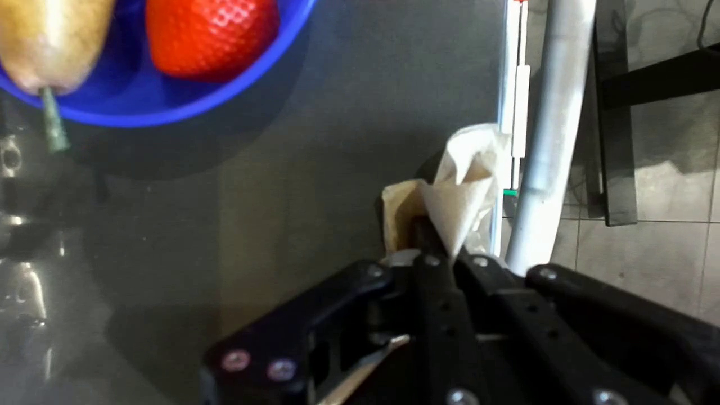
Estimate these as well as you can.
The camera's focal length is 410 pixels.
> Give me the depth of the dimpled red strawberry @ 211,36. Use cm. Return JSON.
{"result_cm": 12.8}
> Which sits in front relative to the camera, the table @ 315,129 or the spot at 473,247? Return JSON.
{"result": "spot at 473,247"}
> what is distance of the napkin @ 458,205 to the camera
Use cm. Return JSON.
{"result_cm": 13.7}
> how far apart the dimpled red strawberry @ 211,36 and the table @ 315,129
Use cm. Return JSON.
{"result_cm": 5.6}
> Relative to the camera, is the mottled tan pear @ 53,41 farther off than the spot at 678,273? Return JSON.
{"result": false}
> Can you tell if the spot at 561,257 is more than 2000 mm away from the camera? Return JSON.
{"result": false}
